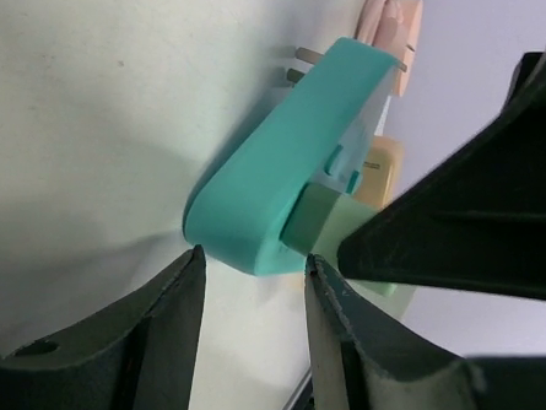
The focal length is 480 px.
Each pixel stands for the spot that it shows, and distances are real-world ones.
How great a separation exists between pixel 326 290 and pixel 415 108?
0.698 m

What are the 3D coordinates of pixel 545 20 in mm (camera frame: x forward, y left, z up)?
(684, -392, 266)

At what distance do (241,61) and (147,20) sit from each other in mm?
65

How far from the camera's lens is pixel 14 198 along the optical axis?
0.099 m

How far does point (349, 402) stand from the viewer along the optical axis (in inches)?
2.69

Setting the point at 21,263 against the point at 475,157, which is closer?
the point at 21,263

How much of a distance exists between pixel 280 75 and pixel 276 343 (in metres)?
0.216

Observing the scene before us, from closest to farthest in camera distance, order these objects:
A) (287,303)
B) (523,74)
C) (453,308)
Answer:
(523,74), (287,303), (453,308)

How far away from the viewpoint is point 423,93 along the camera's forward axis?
74.6 centimetres

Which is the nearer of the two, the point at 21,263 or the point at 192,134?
the point at 21,263

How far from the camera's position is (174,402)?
105 mm

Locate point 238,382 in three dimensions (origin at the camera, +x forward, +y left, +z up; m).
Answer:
(0.294, 0.021, -0.109)

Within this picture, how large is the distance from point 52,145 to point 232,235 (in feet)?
0.243

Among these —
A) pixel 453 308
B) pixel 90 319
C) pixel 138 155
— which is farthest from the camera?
pixel 453 308

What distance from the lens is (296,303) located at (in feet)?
1.321

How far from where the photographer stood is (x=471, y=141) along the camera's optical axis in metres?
0.148

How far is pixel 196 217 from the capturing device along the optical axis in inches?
6.74

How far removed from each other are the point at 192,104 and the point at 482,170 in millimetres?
95

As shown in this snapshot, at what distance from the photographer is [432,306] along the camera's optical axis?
76.5cm

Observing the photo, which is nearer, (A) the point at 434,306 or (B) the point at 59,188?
(B) the point at 59,188

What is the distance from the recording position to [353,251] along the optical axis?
158mm

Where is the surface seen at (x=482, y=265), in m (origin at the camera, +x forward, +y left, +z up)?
(0.146, -0.064, -0.019)

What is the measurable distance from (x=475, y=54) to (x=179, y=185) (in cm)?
68.4
